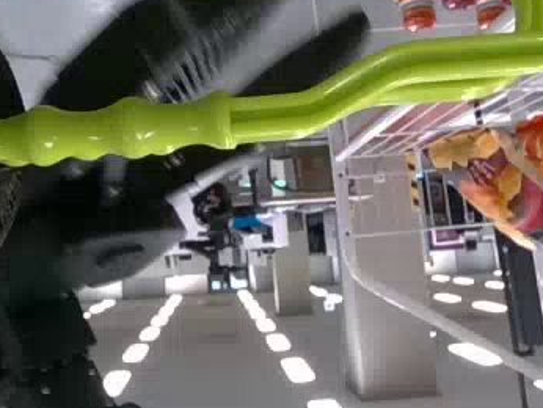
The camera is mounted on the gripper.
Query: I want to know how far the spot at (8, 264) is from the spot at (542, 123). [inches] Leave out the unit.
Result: 19.9
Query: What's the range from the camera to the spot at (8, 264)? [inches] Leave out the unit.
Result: 9.6
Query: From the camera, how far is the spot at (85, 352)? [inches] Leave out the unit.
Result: 11.0
